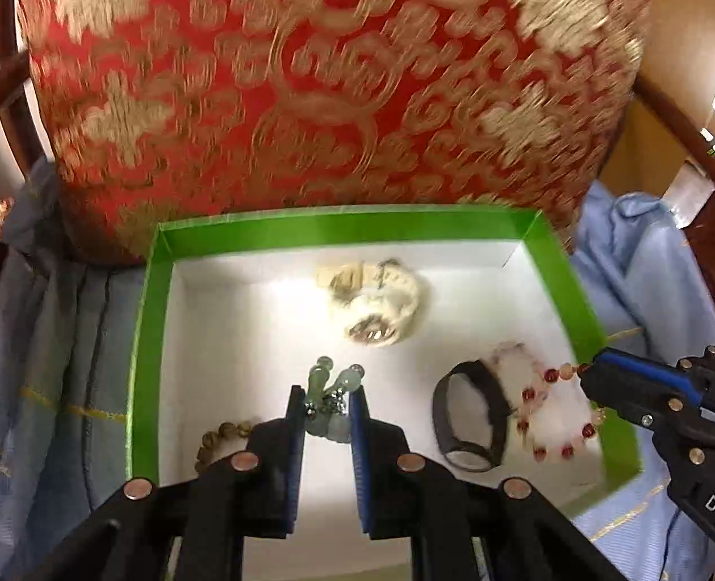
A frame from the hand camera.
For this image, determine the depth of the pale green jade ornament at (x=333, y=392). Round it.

11 cm

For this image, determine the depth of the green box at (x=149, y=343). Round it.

16 cm

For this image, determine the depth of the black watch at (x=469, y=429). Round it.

21 cm

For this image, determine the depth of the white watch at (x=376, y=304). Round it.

21 cm

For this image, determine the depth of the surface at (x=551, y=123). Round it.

18 cm

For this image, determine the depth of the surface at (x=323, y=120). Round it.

16 cm

